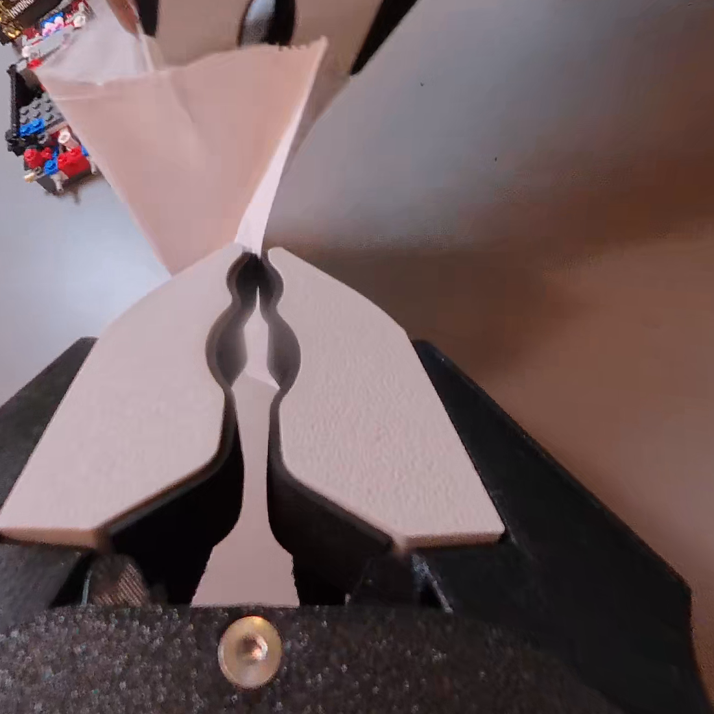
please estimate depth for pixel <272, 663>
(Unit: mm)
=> ~53 millimetres
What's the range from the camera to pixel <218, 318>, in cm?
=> ~9.5 centimetres
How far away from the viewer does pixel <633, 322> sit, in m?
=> ~0.189 metres
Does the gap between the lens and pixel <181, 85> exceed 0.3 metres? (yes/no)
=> no
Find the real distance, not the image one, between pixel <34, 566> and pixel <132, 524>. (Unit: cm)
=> ~1.1 centimetres
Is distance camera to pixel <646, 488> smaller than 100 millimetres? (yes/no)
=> no
